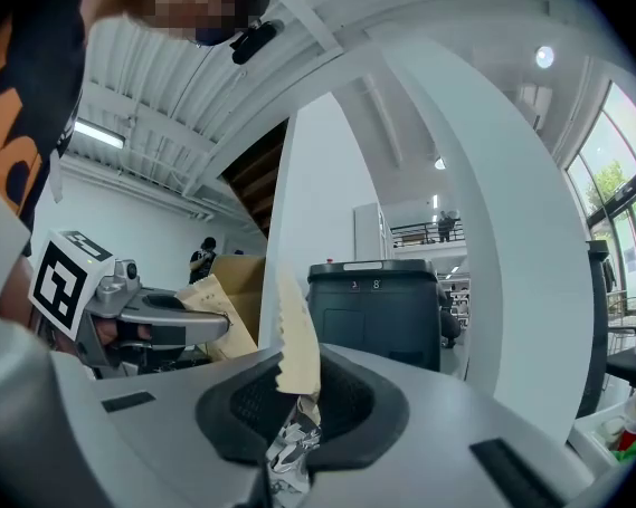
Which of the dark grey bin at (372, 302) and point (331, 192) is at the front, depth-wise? In the depth comparison of the dark grey bin at (372, 302) and point (331, 192), the closer one is the dark grey bin at (372, 302).
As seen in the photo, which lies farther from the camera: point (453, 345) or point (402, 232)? Of point (453, 345) and point (402, 232), the camera is farther from point (402, 232).
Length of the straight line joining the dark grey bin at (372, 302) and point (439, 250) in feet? As the crow flies, the dark grey bin at (372, 302) to point (439, 250) is 17.1ft.
